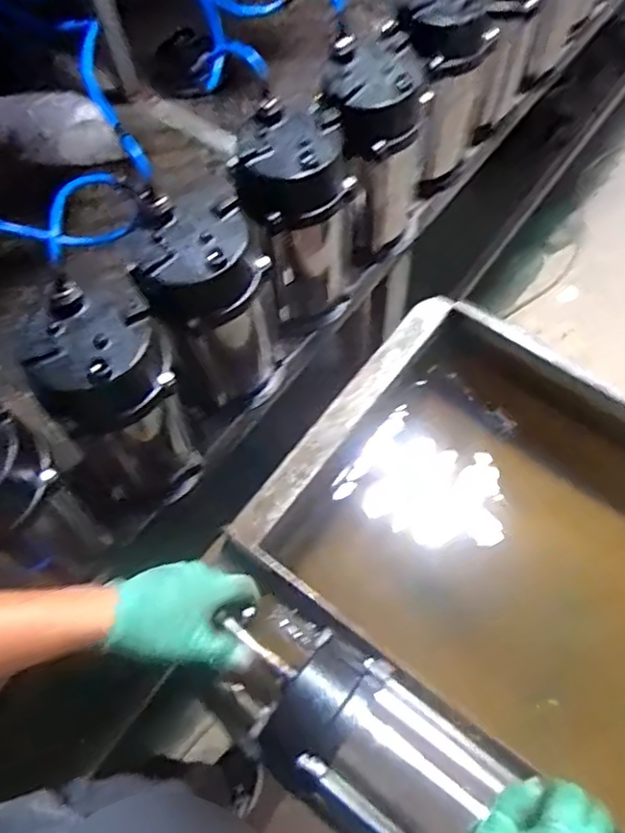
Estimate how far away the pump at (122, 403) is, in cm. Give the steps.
Endpoints: (50, 290), (197, 483)
Physical size ≈ 25.3 cm
Size in pixels = √((197 - 50)² + (483 - 290)²) = 243 px
Focal length ≈ 640 px
Distance = focal length × physical size / size in pixels = 640 × 25.3 / 243 = 66.6 cm
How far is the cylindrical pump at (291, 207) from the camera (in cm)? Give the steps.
Endpoints: (263, 99), (339, 315)
Physical size ≈ 27.3 cm
Size in pixels = √((339 - 263)² + (315 - 99)²) = 229 px
Distance = focal length × physical size / size in pixels = 640 × 27.3 / 229 = 76.3 cm
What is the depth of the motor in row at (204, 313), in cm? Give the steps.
Endpoints: (172, 209), (268, 383)
Physical size ≈ 22.0 cm
Size in pixels = √((268 - 172)² + (383 - 209)²) = 199 px
Distance = focal length × physical size / size in pixels = 640 × 22.0 / 199 = 70.8 cm
